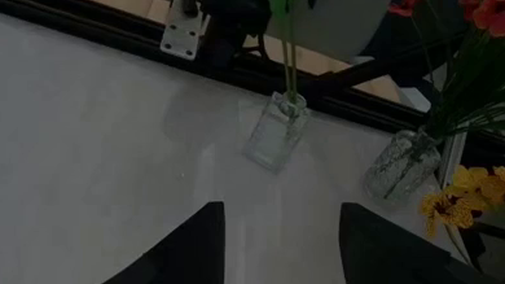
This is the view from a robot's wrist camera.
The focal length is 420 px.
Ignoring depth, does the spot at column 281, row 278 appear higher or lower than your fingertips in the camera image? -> lower
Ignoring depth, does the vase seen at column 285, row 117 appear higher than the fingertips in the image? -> yes
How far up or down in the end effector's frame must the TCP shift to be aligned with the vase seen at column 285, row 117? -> down by 0.071 metres
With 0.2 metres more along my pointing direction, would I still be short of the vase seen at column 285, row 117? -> yes
